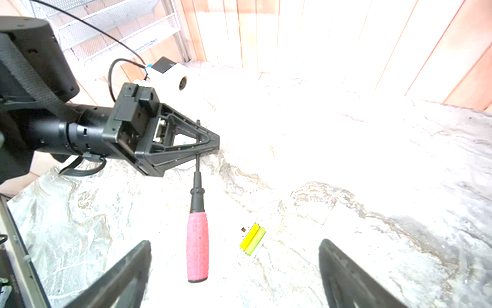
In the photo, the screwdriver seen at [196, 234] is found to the left of the gripper.
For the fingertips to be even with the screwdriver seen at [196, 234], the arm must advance 4.9 cm.
